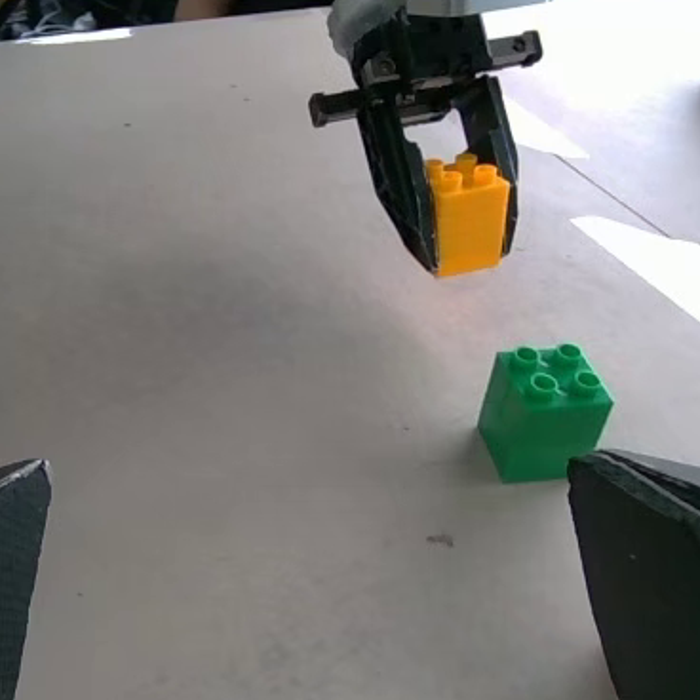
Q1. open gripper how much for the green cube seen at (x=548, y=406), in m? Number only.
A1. 0.046

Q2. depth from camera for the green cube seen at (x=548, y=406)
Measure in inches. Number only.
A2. 9.6

